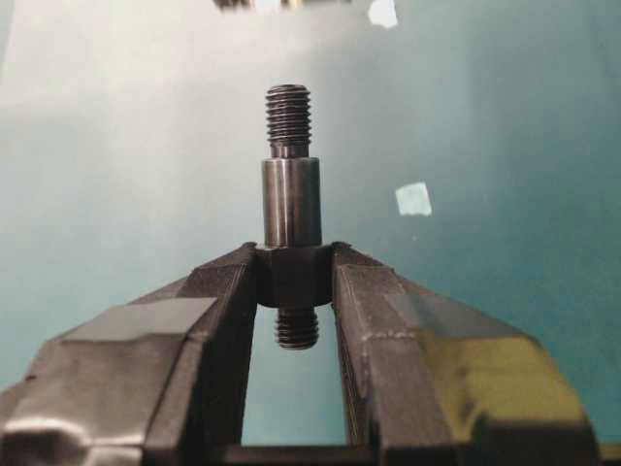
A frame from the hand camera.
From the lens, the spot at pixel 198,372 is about 3.4 in away.
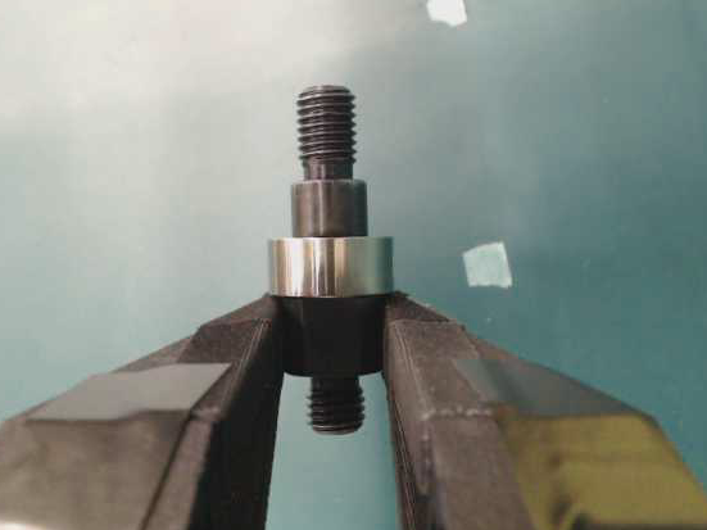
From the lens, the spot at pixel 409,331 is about 4.9 in away.
